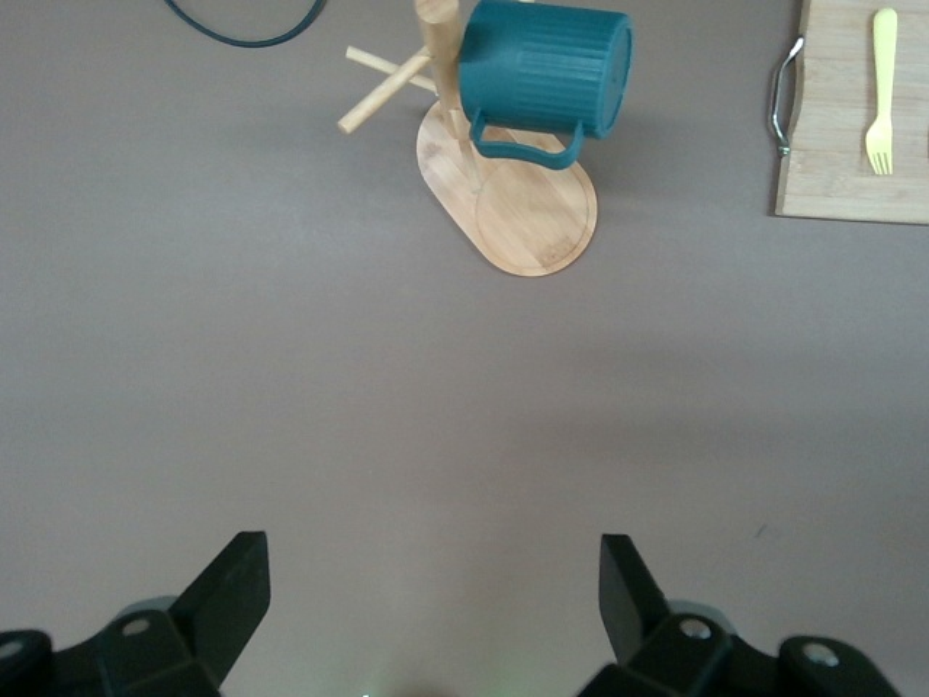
Estimate the vertical offset, in the tool frame, from the end-effector axis to the dark teal ribbed cup.
A. up 8.9 in B. down 8.9 in
-> A
Along the approach direction, how far is the dark teal ribbed cup past the fingertips?
A. 3.8 in B. 8.2 in C. 1.8 in
-> B
How far is the dark teal ribbed cup displaced sideways from the gripper fingers?
A. right 2.2 in B. left 2.2 in
-> A
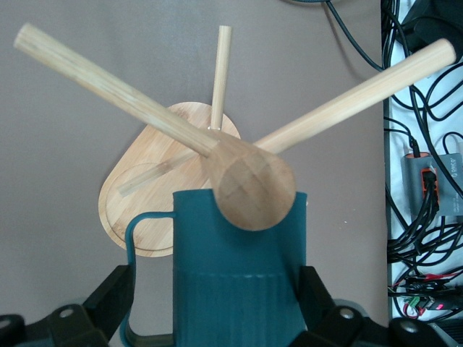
Estimate the vertical offset, in the tool frame, from the end-effector axis to the wooden board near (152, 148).
A. down 3.2 in B. up 3.2 in
-> B
Along the approach direction, how far is the wooden board past the fingertips?
A. 15.4 in B. 7.5 in
-> B
How far is the wooden board displaced sideways from the gripper fingers?
A. right 3.6 in B. left 3.6 in
-> B
